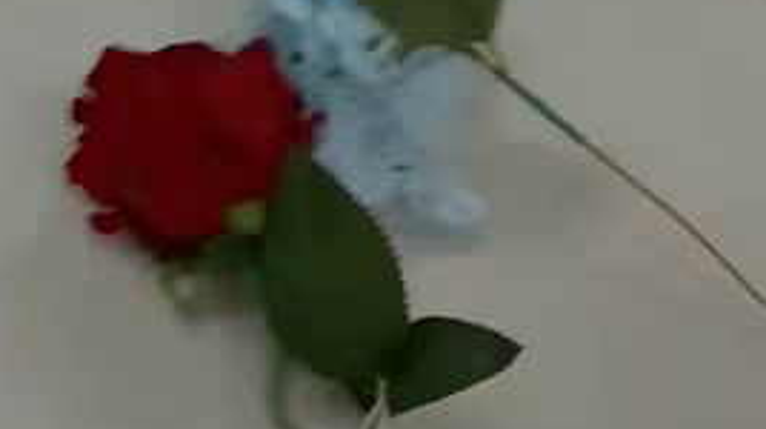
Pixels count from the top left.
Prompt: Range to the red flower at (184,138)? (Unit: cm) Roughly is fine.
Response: 33

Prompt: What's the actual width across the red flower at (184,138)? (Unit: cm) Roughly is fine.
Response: 7

